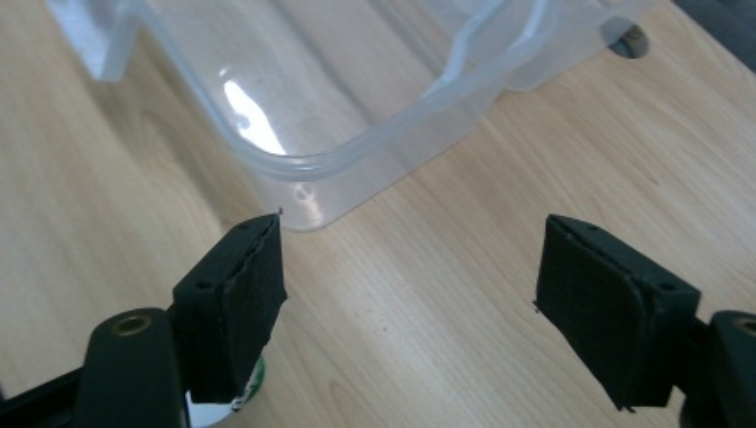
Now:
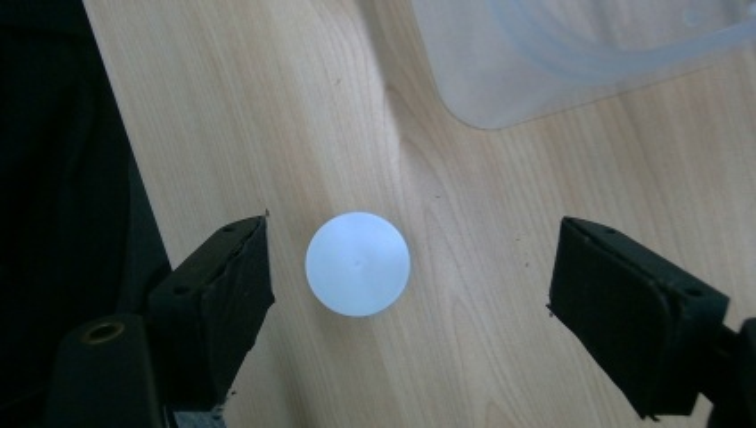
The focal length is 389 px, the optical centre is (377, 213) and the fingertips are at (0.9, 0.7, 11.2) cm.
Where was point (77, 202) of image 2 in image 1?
out of view
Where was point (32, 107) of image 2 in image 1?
out of view
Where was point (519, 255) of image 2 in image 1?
[375, 323]
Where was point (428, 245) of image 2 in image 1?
[294, 343]
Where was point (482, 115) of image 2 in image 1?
[308, 220]
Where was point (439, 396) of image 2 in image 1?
out of view
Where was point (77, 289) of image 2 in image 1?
out of view
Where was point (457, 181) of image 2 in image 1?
[302, 278]
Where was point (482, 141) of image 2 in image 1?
[314, 241]
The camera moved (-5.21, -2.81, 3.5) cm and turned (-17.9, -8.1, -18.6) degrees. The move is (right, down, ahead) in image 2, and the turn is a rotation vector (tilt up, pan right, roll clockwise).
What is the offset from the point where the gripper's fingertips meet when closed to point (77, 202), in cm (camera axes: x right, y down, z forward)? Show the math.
Match in image 1: out of view, so can't triangulate
Depth ≈ 24.9 cm
Right of the camera ≈ -19.4 cm
Down from the camera ≈ -0.7 cm
Offset = (right, down, depth) − fingertips = (-19.4, -0.7, 24.9) − (0.9, 0.7, 11.2) = (-20.3, -1.4, 13.7) cm
Between the fingers? no
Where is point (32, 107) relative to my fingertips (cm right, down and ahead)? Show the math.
Match in image 1: out of view, so can't triangulate
Depth ≈ 23.1 cm
Right of the camera ≈ -20.7 cm
Down from the camera ≈ -6.3 cm
Offset = (right, down, depth) − fingertips = (-20.7, -6.3, 23.1) − (0.9, 0.7, 11.2) = (-21.6, -7.0, 11.9) cm
Between the fingers? no
